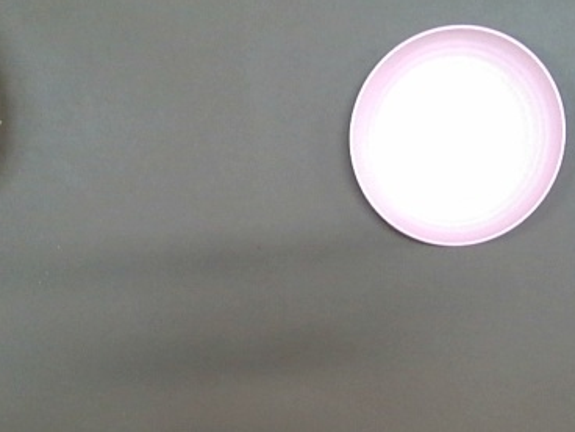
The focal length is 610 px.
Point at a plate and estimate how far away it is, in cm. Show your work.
Location: (460, 115)
Edges: (457, 25), (457, 244)
Size in pixels = 244 − 25 = 219 px
Real size ≈ 19.9 cm
Depth = focal length × real size / size in pixels = 610 × 19.9 / 219 = 55.4 cm
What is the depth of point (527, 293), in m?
0.609
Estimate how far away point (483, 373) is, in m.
0.633
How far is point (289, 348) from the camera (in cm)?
64.1
